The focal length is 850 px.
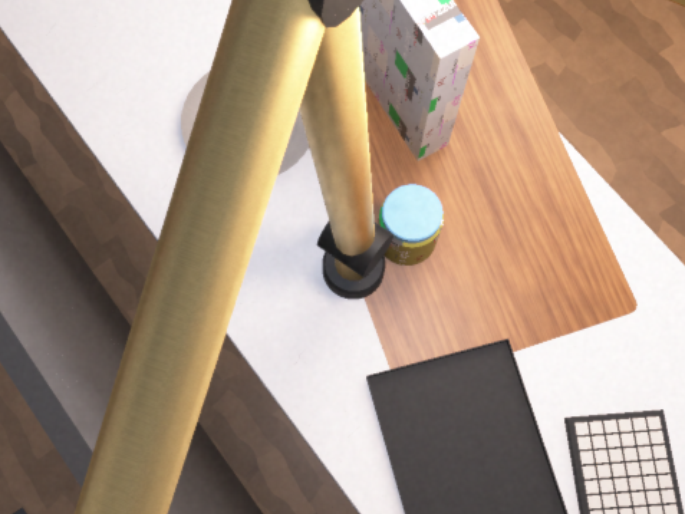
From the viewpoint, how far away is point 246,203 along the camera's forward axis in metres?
0.449

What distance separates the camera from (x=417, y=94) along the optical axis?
114.3 cm

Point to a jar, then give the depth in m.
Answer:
(411, 224), 1.142 m

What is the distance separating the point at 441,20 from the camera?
1.025 metres

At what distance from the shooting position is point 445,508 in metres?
1.134

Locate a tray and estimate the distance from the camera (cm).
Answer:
(473, 471), 114.9 cm

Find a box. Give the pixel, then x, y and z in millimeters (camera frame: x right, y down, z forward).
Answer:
(415, 49), at (89, -256, 1068)

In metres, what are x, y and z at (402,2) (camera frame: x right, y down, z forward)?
(0.071, -0.304, 1.032)

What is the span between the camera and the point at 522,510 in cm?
113.4

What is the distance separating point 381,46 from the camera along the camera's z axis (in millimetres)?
1180

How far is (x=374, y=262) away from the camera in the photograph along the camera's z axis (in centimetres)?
109.8

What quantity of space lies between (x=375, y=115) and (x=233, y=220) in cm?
89.3

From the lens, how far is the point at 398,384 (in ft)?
3.885

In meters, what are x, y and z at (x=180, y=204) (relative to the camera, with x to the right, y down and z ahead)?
(-0.087, -0.028, 0.450)

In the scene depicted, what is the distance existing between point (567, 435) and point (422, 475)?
20.2 centimetres
